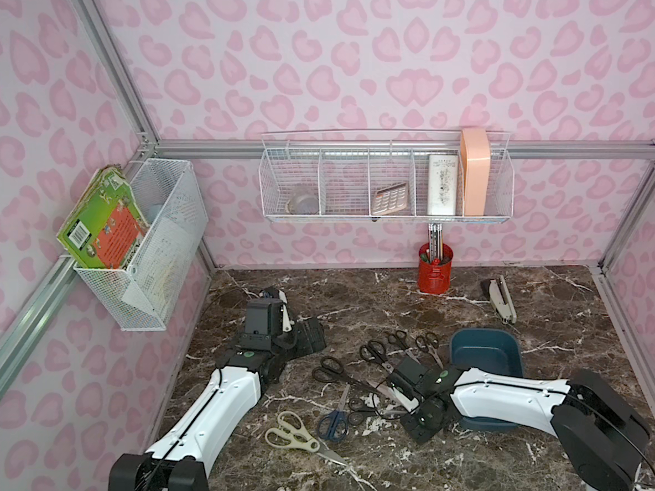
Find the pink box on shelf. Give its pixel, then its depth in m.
(475, 140), 0.843 m
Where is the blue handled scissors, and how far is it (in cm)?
(333, 427), 91.1 cm
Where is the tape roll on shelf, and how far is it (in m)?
(302, 203), 0.944 m
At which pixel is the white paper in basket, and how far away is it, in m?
(156, 277), 0.840 m
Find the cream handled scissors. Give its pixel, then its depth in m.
(292, 434), 0.902 m
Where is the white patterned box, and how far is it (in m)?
(442, 170), 0.940 m
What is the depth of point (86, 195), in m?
0.688
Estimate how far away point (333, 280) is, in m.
1.211
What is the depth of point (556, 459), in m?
0.872
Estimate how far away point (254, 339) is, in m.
0.675
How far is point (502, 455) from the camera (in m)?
0.878
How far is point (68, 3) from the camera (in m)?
0.729
